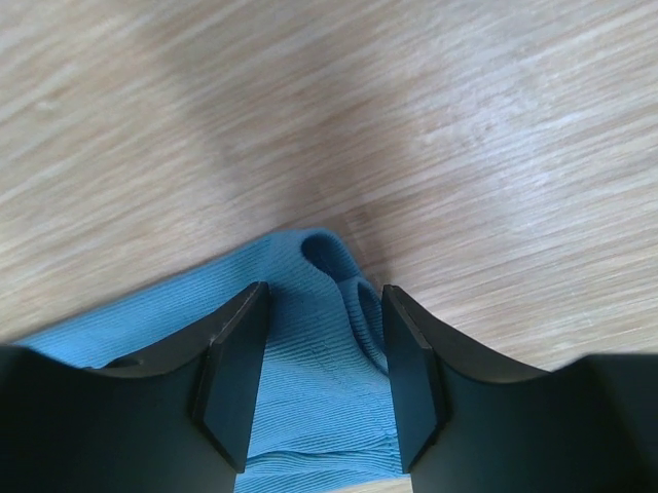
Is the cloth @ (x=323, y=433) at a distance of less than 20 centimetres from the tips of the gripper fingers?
yes
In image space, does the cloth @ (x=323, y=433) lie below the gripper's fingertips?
yes
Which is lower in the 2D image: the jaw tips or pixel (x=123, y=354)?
pixel (x=123, y=354)
